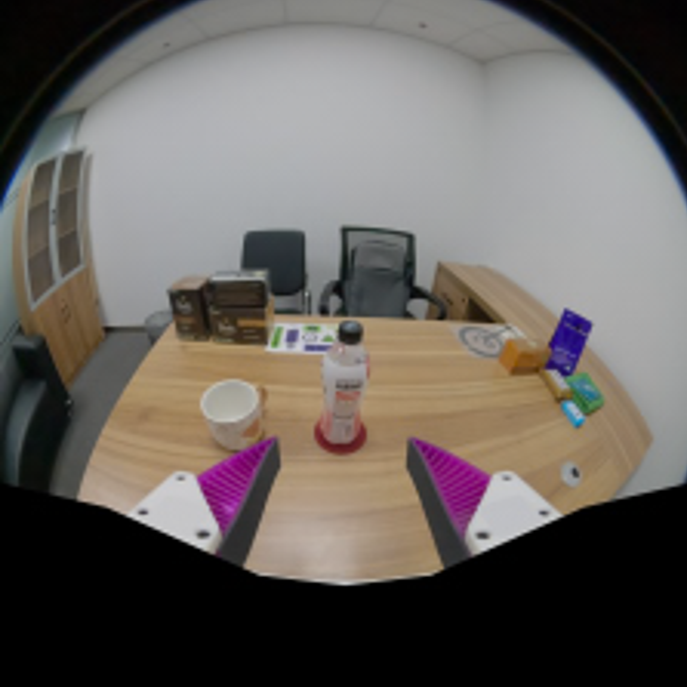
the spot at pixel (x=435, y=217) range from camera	167.3 centimeters
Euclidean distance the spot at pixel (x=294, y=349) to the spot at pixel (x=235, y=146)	155.0 centimeters
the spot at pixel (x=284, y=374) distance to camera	56.7 centimeters
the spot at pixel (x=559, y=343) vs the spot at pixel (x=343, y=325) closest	the spot at pixel (x=343, y=325)
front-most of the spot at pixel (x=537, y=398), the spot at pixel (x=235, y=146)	the spot at pixel (x=537, y=398)
